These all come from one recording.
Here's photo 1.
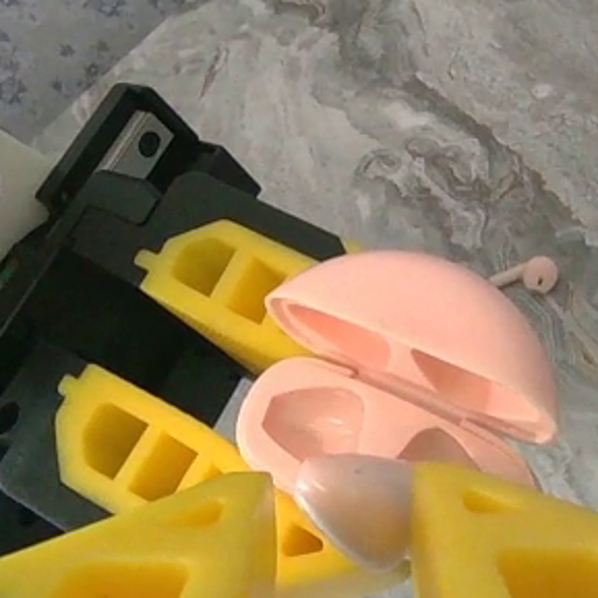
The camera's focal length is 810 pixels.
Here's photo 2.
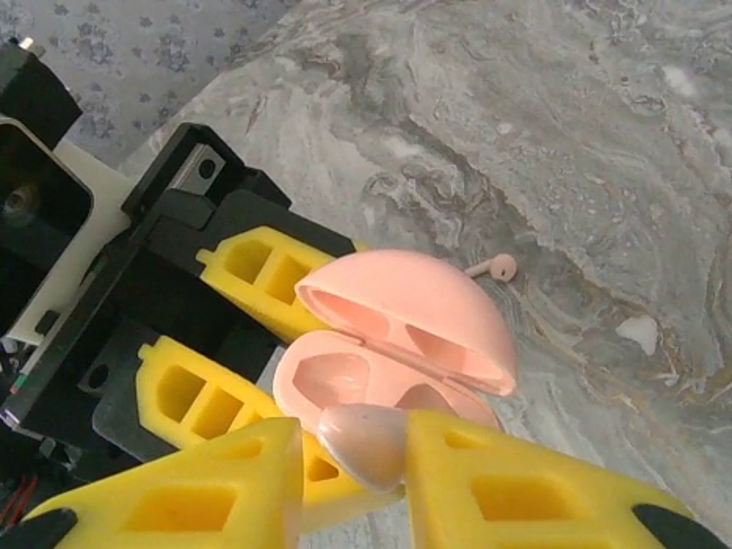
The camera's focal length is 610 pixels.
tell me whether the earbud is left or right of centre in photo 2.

right

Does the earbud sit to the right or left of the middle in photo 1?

right

